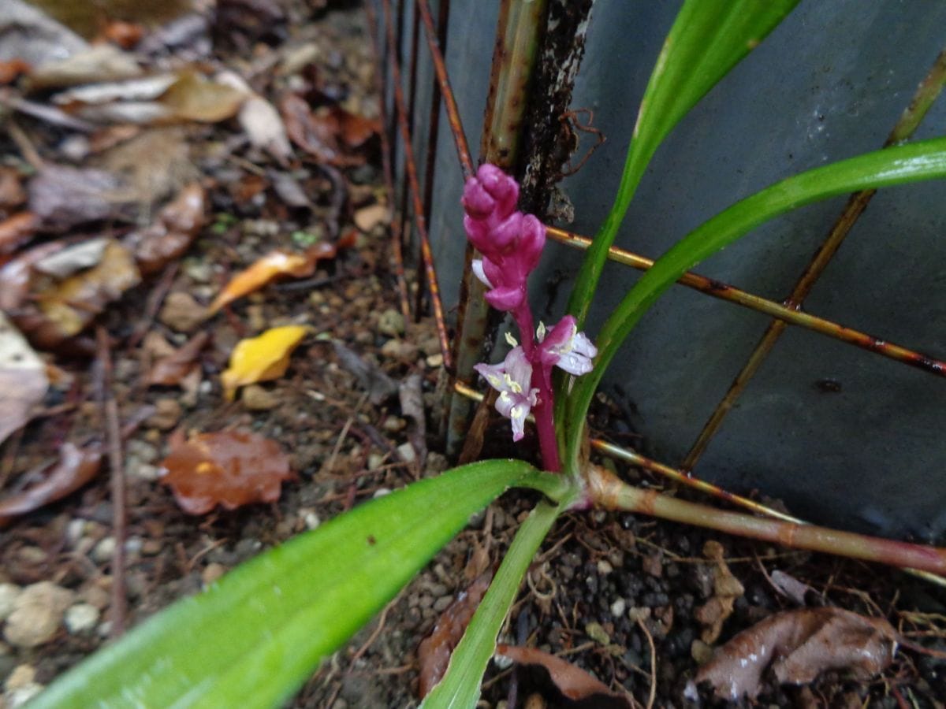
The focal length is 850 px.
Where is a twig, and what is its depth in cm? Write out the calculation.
Location: (115, 490)
Endpoints: (104, 328), (121, 634)
Span in pixels = √((121 - 104)² + (634 - 328)²) = 306 px
Actual span ≈ 6.9 cm
Distance = focal length × actual span / span in pixels = 850 × 6.9 / 306 = 19.2 cm
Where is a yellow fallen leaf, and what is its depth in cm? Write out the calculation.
Location: (261, 358)
Endpoints: (223, 384), (307, 327)
Span in pixels = √((307 - 223)² + (384 - 327)²) = 102 px
Actual span ≈ 2.6 cm
Distance = focal length × actual span / span in pixels = 850 × 2.6 / 102 = 21.7 cm
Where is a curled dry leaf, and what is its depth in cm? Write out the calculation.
Location: (277, 269)
Endpoints: (211, 303), (353, 237)
Span in pixels = √((353 - 211)² + (303 - 237)²) = 157 px
Actual span ≈ 4.4 cm
Distance = focal length × actual span / span in pixels = 850 × 4.4 / 157 = 23.8 cm
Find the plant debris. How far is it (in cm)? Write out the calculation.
Location: (799, 649)
Endpoints: (699, 670), (895, 632)
Span in pixels = √((895 - 699)² + (670 - 632)²) = 200 px
Actual span ≈ 3.9 cm
Distance = focal length × actual span / span in pixels = 850 × 3.9 / 200 = 16.6 cm
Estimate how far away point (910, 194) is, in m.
0.143
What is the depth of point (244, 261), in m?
0.249
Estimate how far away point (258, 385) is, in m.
0.215
